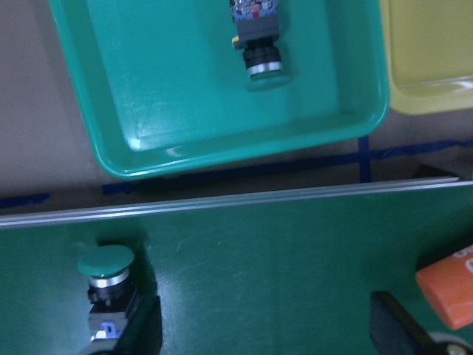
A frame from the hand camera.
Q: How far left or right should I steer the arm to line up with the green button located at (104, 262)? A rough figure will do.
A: Left 11 cm.
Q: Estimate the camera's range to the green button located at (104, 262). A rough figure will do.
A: Roughly 26 cm.
